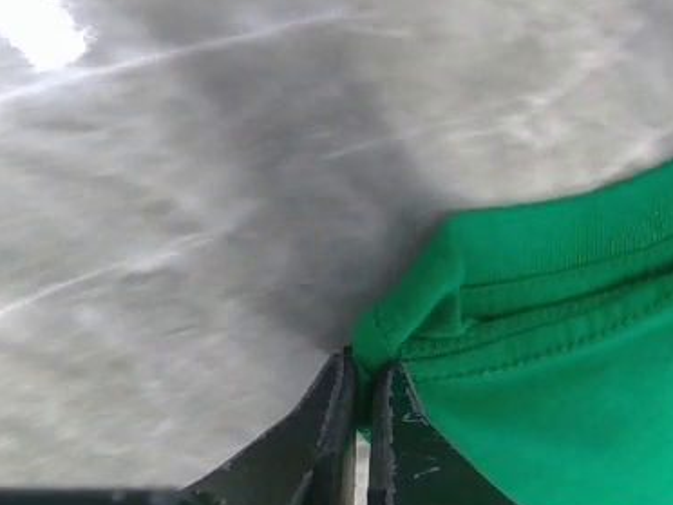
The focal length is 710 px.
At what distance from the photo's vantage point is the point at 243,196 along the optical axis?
134 mm

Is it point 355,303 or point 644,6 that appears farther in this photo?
point 355,303

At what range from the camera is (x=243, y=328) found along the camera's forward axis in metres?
0.15

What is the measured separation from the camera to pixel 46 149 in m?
0.12

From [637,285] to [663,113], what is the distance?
0.04 meters

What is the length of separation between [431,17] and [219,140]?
42mm

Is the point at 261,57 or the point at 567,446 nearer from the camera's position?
the point at 261,57

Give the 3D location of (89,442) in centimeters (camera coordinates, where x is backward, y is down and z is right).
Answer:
(-15.8, 4.2, -5.4)

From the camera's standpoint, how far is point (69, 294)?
139mm

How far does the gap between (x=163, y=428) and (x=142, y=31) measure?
0.280ft

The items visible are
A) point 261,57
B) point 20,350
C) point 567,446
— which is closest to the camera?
point 261,57

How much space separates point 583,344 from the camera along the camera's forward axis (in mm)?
155

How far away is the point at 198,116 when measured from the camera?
12.5 cm

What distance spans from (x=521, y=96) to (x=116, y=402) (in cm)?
10.4

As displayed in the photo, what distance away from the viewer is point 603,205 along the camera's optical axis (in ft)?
0.47

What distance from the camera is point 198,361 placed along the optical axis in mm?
151

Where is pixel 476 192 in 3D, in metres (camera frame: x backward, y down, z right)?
(-0.140, -0.012, 0.028)

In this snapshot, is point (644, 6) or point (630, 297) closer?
point (644, 6)

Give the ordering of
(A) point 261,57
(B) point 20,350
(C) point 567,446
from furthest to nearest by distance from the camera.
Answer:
(C) point 567,446, (B) point 20,350, (A) point 261,57

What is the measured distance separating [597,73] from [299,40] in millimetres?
56

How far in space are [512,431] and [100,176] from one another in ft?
0.36

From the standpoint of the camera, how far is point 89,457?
0.16 m

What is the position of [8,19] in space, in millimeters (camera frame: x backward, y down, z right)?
(-114, -35, -50)
